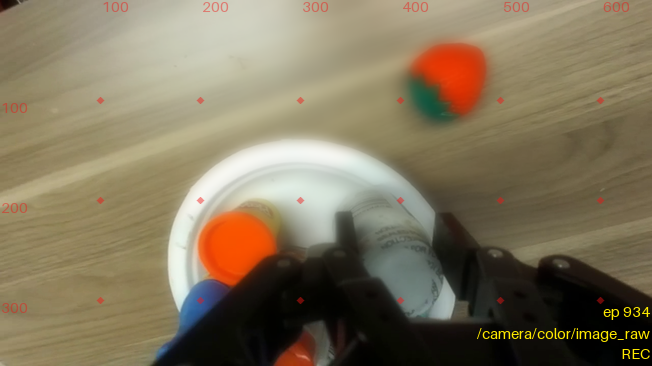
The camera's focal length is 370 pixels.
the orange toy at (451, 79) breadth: 4.4 centimeters
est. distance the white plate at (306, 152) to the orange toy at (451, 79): 10.2 centimeters
